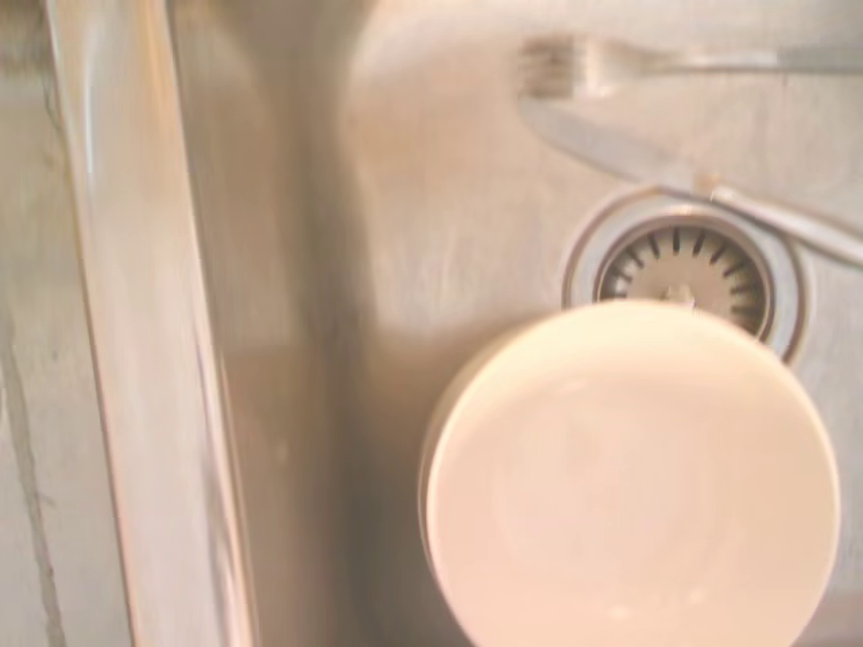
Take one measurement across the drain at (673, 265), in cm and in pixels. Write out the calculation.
Actual size ≈ 7.7 cm
Endpoints: (613, 252), (769, 288)
Size in pixels = √((769 − 613)² + (288 − 252)²) = 160 px
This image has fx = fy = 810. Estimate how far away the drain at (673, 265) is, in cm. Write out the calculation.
Depth = focal length × actual size ÷ size in pixels = 810 × 7.7 ÷ 160 = 39.0 cm
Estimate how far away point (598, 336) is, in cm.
30.1
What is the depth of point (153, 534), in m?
0.203
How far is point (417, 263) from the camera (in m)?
0.384
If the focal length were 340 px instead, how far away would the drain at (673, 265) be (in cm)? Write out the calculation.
Depth = focal length × actual size ÷ size in pixels = 340 × 7.7 ÷ 160 = 16.4 cm
